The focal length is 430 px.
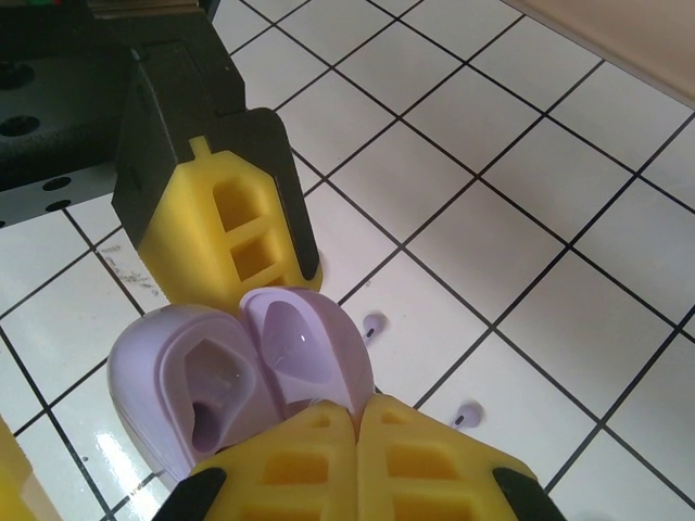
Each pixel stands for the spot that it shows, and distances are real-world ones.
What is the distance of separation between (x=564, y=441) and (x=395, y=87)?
354mm

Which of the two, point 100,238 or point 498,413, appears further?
point 100,238

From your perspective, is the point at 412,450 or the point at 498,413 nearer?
the point at 412,450

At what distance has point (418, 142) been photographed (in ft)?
1.353

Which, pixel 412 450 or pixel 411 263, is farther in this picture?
pixel 411 263

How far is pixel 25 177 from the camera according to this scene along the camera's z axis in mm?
98

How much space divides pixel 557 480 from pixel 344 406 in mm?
285

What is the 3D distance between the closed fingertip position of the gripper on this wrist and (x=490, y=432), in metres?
0.255

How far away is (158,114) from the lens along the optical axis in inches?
3.17

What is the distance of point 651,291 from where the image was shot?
341 mm

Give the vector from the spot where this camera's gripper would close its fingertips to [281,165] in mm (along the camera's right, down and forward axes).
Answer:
(-17, -57, 4)

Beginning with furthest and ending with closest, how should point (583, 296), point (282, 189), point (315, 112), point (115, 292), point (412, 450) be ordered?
point (315, 112)
point (115, 292)
point (583, 296)
point (282, 189)
point (412, 450)

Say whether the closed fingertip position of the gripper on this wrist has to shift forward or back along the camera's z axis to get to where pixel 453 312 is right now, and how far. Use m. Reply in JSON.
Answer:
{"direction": "forward", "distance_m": 0.253}

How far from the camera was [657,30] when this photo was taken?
1.358 feet

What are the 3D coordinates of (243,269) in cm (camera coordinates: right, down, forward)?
(-2.2, 0.1, 9.2)

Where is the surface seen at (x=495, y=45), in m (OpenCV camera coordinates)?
(0.158, -0.235, 0.454)

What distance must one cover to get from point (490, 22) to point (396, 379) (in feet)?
1.309

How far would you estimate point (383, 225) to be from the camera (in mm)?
381

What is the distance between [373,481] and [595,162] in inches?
16.46

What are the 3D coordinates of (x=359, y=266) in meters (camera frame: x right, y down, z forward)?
(0.011, 0.001, 0.367)

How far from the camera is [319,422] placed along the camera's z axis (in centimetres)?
7.9

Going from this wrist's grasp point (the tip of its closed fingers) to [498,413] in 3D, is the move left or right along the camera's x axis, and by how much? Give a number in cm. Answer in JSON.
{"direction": "right", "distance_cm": 11.0}

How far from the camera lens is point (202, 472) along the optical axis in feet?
0.207

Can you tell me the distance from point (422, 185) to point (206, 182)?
0.329 meters

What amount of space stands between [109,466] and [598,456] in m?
0.356

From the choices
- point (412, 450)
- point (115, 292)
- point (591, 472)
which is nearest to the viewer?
point (412, 450)

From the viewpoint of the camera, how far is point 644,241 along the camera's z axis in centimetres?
35.7
